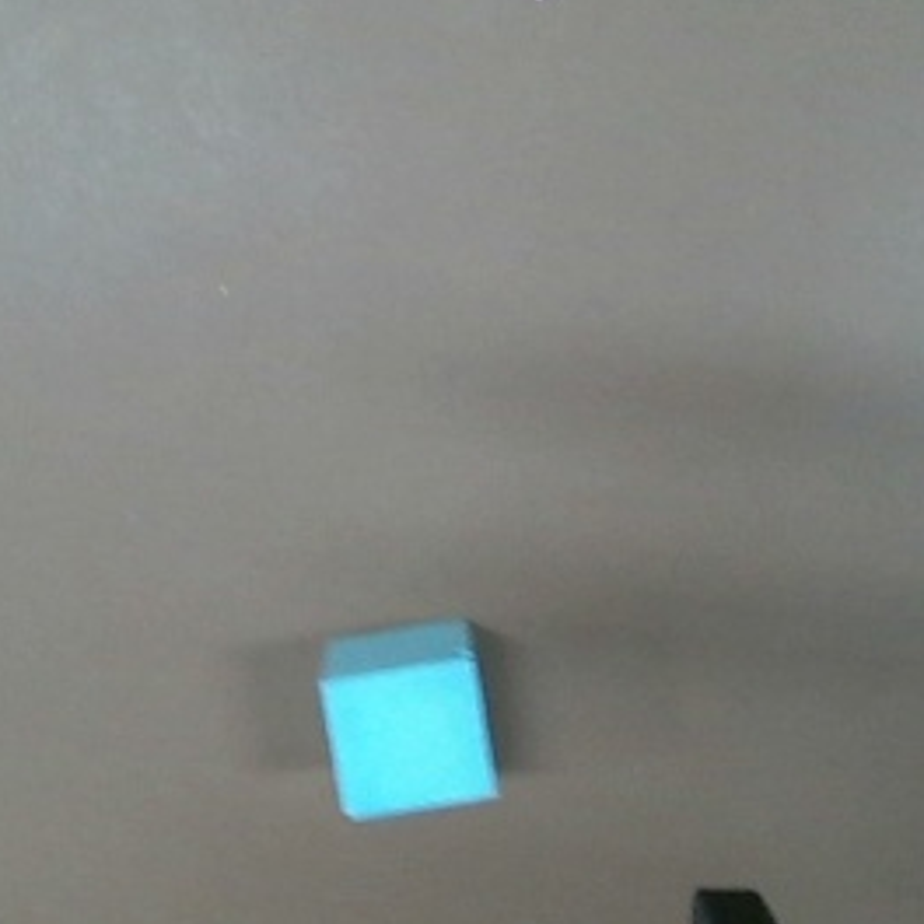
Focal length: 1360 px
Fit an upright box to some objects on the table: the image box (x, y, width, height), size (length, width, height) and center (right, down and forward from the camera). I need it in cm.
light blue cube: [318, 620, 179, 199], [6.8, 6.5, 5.8], [-2.3, 10.4, 57.8] cm

